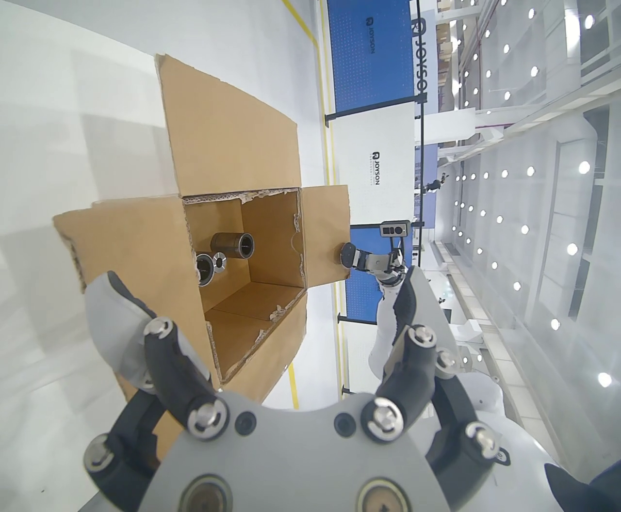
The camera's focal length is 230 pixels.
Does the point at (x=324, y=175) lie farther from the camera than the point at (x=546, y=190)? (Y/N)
N.
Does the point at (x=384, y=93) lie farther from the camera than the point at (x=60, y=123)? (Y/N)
Y.
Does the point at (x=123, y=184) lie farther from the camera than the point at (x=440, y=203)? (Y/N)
N.
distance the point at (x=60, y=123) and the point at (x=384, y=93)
3.25 m.
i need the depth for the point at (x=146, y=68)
0.32 m.
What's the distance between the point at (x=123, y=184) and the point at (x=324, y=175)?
3.02 m.
